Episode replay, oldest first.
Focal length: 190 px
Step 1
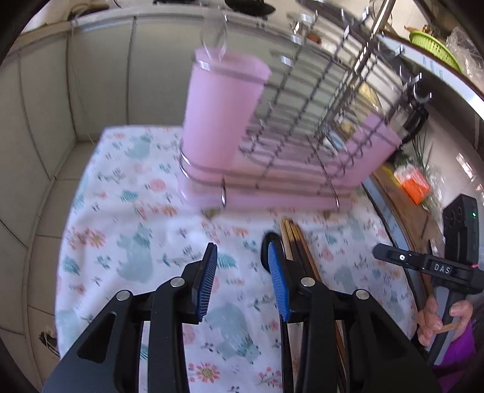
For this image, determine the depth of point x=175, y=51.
About 23.3 inches

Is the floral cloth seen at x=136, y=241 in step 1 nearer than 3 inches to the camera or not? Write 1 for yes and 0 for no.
0

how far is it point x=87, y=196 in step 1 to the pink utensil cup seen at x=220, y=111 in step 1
About 7.2 inches

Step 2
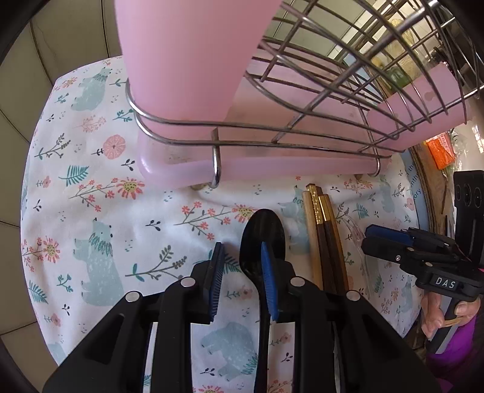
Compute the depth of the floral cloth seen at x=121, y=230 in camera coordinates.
About 4.3 inches

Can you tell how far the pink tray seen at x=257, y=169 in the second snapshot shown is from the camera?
About 4.7 inches

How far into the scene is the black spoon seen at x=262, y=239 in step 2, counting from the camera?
About 5.0 inches

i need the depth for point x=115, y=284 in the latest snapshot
About 3.8 inches

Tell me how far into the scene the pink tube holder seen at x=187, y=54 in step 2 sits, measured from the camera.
About 1.7 inches

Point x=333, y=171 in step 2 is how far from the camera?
About 5.8 inches

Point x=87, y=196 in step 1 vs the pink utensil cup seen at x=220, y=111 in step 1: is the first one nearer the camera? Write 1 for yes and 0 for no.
0

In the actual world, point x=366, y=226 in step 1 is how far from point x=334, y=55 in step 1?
About 37.5 inches

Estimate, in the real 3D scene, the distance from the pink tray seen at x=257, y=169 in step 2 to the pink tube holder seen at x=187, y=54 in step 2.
About 3.3 inches

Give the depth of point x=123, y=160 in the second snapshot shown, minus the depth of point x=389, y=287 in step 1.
-3.8 inches

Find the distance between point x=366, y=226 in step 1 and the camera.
About 11.5 inches

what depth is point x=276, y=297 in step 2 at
About 2.9 inches

